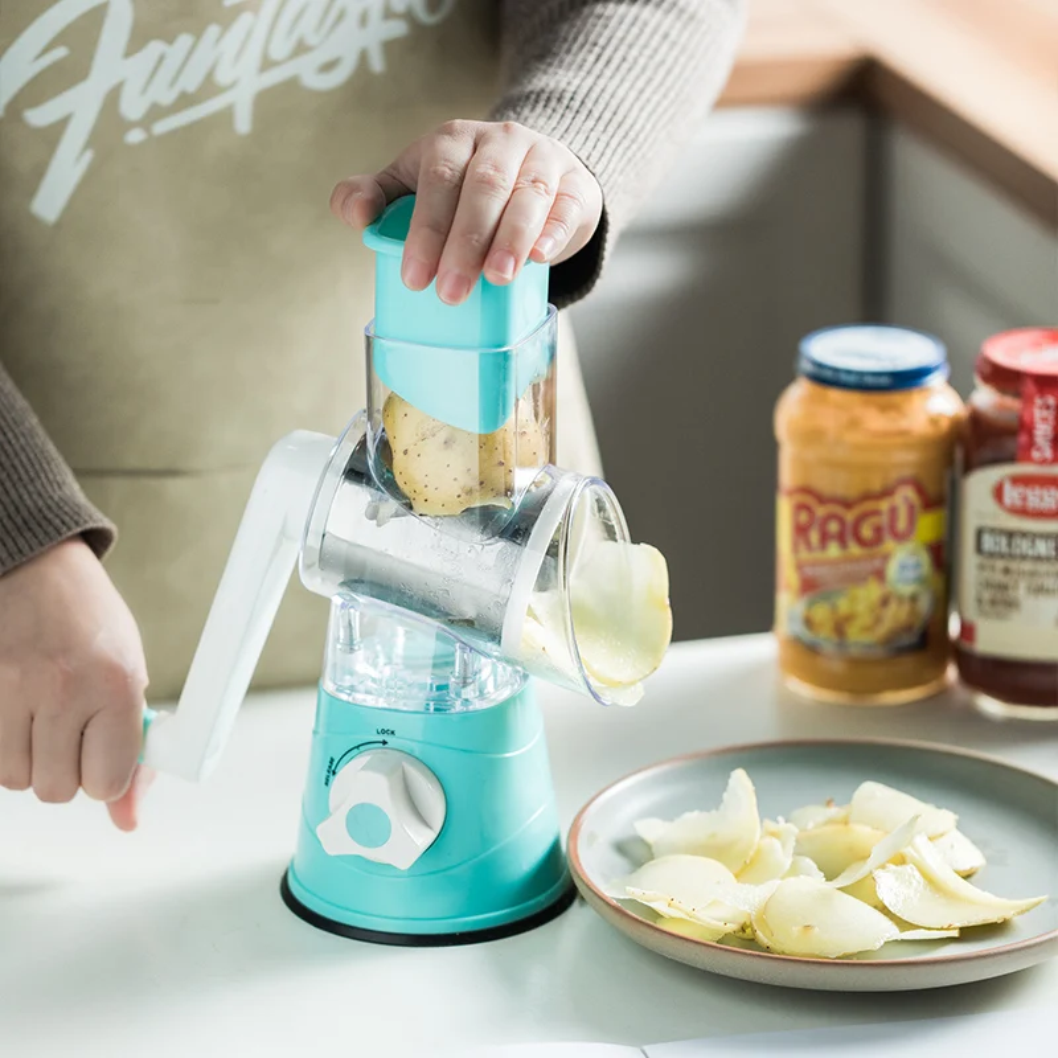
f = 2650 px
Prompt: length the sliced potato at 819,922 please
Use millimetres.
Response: 54 millimetres

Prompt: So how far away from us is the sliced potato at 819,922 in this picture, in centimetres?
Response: 98.2 centimetres

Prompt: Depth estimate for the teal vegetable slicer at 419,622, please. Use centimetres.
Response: 100.1 centimetres

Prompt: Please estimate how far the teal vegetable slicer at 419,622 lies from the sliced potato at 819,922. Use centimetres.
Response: 18.7 centimetres

